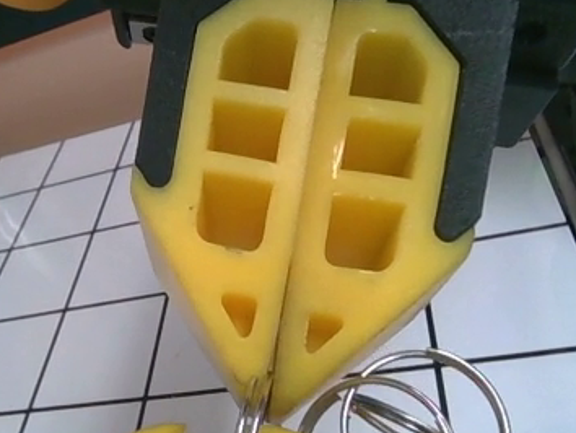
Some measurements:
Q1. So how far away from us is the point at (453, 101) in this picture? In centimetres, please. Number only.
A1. 9.7

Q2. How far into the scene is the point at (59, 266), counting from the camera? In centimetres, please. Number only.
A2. 59.1

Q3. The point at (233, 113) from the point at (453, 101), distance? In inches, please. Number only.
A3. 1.3

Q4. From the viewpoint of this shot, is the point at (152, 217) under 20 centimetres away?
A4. yes

